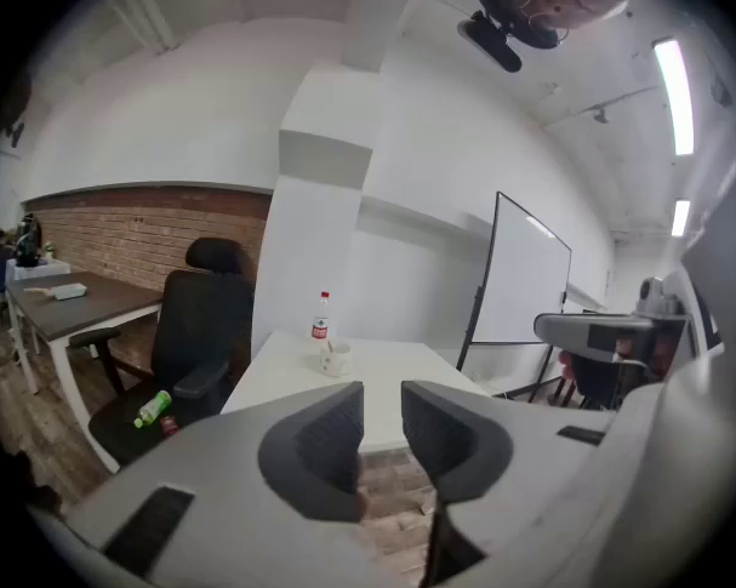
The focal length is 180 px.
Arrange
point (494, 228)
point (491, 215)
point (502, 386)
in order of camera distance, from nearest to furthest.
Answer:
point (494, 228), point (491, 215), point (502, 386)

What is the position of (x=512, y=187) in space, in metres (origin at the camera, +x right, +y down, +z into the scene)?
(1.195, -0.892, 1.153)

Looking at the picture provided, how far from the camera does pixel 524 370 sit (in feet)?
4.799

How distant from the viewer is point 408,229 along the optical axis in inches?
39.00

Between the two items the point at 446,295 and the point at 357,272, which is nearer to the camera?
the point at 357,272

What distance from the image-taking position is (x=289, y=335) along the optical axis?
2.311 ft

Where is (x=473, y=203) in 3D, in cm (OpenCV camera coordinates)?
(68.9, -59.8, 102.8)

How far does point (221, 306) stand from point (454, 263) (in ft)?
4.305

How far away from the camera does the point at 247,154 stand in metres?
0.662

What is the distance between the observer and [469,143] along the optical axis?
39.28 inches

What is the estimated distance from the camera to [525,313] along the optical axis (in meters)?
1.025

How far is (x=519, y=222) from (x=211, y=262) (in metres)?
1.797

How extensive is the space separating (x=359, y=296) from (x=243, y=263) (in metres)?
0.628

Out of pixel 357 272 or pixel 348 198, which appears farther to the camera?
pixel 357 272

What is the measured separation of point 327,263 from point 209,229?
0.688 meters

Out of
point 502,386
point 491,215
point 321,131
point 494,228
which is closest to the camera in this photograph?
point 321,131

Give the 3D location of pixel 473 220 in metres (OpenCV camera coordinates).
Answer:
(0.677, -0.478, 1.034)

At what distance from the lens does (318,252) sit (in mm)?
707

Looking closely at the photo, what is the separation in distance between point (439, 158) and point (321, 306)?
110.4 centimetres

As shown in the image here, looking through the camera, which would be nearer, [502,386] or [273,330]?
[273,330]

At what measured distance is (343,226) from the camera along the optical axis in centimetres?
72.7

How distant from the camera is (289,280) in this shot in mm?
684

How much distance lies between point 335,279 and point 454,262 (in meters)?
0.795
